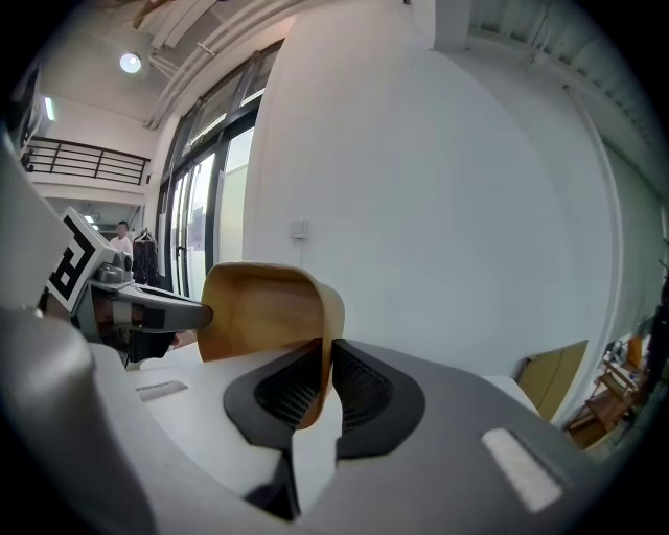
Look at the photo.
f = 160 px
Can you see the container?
Yes.
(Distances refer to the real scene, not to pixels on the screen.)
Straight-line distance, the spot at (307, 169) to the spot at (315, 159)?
Estimated: 59 mm.
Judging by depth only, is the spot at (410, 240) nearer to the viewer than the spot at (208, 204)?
Yes.
